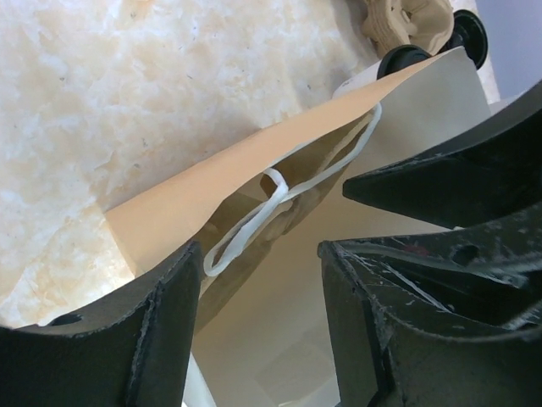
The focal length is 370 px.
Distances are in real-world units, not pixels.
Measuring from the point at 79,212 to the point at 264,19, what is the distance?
0.312 metres

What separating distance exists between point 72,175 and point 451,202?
1.113ft

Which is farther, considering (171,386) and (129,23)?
(129,23)

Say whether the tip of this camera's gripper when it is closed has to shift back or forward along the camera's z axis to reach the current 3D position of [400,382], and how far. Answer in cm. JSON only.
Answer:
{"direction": "back", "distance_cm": 8.3}

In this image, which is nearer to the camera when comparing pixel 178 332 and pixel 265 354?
pixel 178 332

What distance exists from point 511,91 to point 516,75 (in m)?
0.036

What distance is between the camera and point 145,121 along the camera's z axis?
389mm

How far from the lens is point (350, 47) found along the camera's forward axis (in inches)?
20.00

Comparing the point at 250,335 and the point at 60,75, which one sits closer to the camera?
the point at 250,335

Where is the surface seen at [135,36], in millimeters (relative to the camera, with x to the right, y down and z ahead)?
(-144, -177, 383)

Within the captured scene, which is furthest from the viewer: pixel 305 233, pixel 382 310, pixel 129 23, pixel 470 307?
pixel 129 23

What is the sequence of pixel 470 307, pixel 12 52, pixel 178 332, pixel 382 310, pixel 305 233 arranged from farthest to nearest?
pixel 12 52 > pixel 305 233 > pixel 470 307 > pixel 178 332 > pixel 382 310

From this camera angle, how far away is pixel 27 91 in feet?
1.115

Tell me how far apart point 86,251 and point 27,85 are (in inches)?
6.69

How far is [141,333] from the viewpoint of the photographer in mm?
75

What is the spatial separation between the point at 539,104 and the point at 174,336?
0.488 feet

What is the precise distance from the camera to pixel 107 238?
0.375 m

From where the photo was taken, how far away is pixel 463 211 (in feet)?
0.610

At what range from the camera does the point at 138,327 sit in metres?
0.073

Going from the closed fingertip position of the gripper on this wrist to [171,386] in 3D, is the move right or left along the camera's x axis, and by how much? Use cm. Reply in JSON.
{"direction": "left", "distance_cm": 2.3}

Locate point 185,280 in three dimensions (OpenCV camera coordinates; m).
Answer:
(-0.028, 0.025, 0.117)

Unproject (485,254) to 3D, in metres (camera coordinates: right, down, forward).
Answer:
(0.069, 0.017, 0.120)

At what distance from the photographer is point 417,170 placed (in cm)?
17.7

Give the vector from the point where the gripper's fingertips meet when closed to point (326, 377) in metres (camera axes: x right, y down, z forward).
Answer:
(0.034, 0.075, 0.049)

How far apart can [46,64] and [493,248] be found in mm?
398

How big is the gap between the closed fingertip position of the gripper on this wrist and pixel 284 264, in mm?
137

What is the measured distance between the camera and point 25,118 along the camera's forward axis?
0.340 meters
